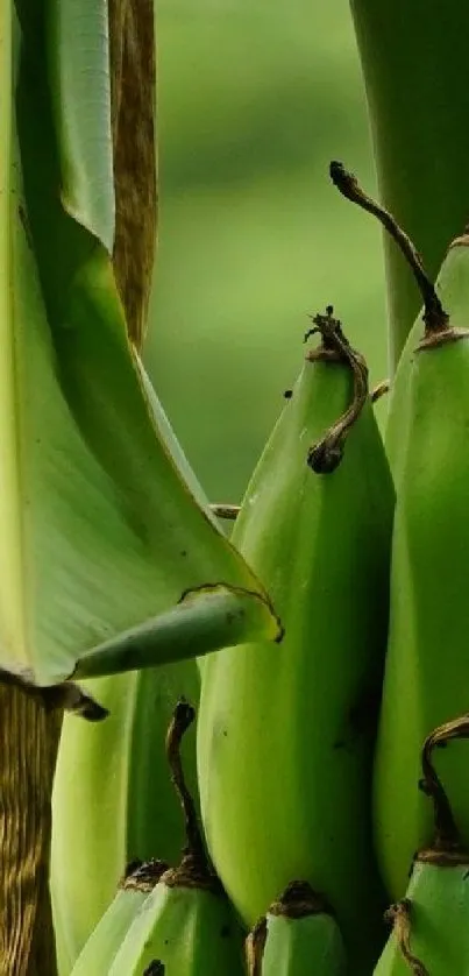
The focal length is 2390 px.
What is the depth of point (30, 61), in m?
0.452
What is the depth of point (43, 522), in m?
0.413
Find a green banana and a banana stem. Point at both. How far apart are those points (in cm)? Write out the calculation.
Green banana: pixel (318, 664), depth ≈ 48.1 cm
Banana stem: pixel (402, 241), depth ≈ 48.9 cm
Gap across the image ≈ 8.8 cm
Depth gap = 48.9 − 48.1 = 0.8 cm
Distance = √(gap across the image² + depth gap²) = √(8.8² + 0.8²) = 8.8 cm
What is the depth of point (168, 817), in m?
0.563
